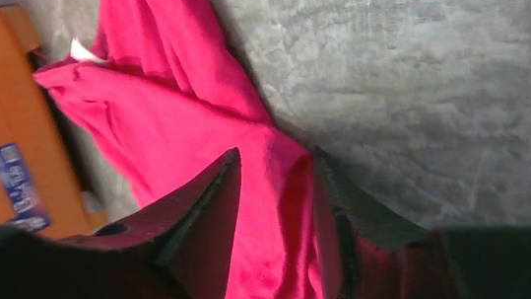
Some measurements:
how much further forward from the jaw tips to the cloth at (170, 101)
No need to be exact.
5 centimeters
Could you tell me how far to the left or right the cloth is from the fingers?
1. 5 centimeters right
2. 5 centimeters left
2. 5 centimeters left
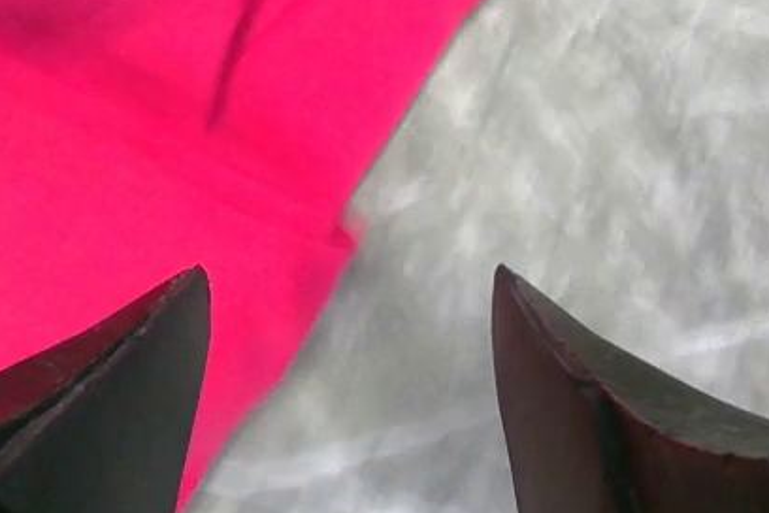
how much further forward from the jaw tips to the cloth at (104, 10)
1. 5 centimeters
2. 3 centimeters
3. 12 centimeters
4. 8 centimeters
4. 8 centimeters
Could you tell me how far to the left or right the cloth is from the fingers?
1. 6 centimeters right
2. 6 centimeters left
2. 6 centimeters left
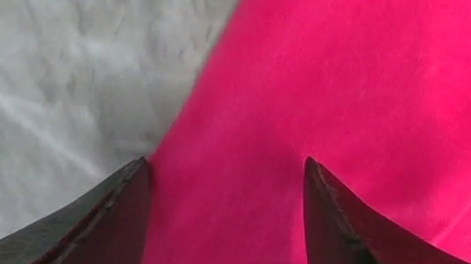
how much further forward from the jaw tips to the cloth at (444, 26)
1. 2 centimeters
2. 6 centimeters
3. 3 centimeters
3. 3 centimeters
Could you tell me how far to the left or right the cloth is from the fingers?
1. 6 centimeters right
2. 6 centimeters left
1. 6 centimeters right
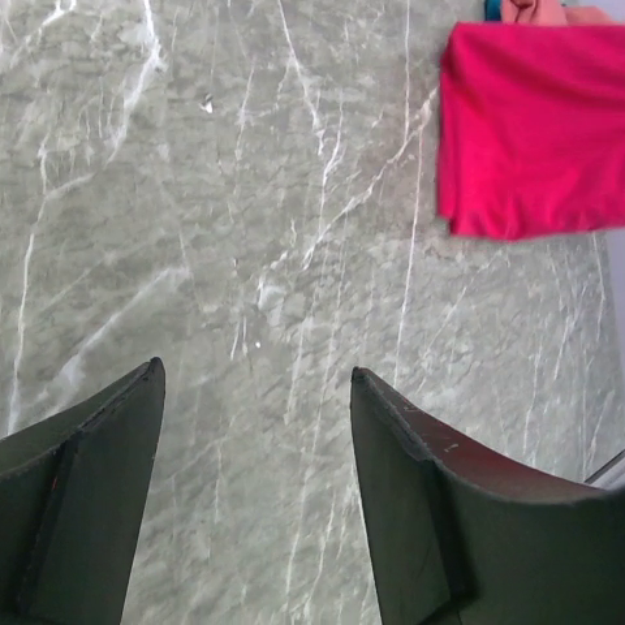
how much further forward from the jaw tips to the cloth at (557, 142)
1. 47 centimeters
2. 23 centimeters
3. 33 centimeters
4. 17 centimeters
3. 33 centimeters
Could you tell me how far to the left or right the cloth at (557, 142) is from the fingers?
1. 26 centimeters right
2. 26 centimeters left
1. 26 centimeters right
